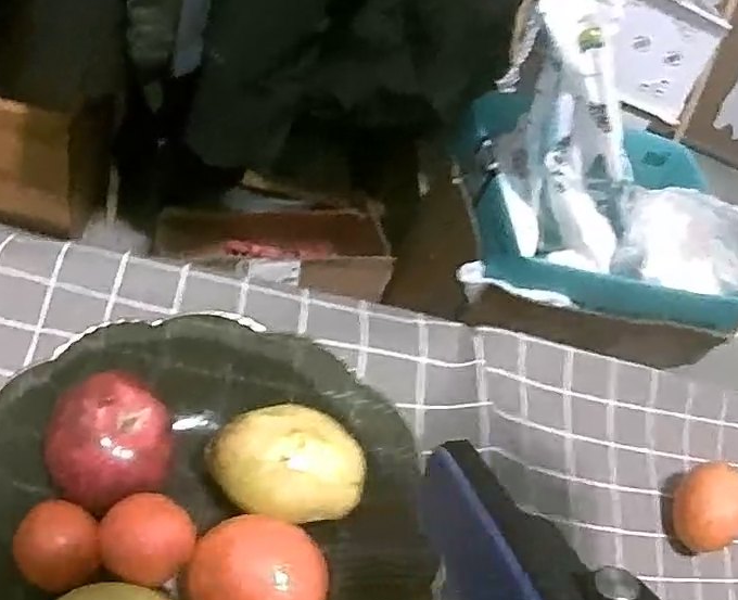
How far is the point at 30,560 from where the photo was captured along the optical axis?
0.872 feet

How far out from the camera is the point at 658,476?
460 mm

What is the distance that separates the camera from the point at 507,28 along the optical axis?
615mm

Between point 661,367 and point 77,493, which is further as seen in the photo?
point 661,367

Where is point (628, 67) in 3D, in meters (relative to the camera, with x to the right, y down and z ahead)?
(0.362, -0.291, 0.803)

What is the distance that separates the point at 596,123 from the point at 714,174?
142.9cm

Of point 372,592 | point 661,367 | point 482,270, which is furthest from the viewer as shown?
point 661,367

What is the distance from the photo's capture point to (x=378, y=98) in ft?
2.231

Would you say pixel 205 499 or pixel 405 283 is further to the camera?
pixel 405 283

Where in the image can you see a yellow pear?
(288, 463)

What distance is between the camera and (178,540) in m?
0.284

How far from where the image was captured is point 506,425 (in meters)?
0.423

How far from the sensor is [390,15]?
2.096ft

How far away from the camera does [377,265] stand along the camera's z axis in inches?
32.13

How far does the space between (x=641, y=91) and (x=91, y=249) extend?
74.4 cm

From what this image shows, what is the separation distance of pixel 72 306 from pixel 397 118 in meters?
0.422

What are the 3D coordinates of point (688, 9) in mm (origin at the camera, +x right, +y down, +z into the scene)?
(436, -350, 731)

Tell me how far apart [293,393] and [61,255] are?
176 millimetres
